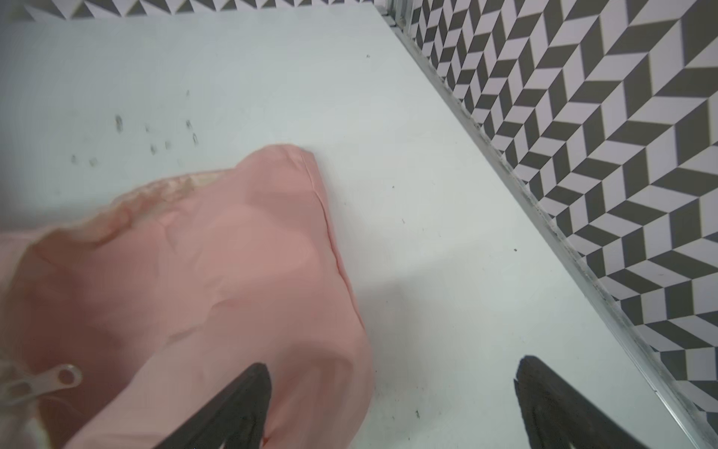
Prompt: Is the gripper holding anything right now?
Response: No, its two dark fingers are apart with nothing gripped between them.

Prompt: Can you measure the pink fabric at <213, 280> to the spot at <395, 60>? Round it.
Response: 14 inches

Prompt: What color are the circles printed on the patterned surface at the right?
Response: It has a gray and white zigzag pattern, not circles.

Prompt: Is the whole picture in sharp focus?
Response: No, the left side is blurry.

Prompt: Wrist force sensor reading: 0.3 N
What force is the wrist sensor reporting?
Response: The wrist sensor is reporting a force of 0.3 N.

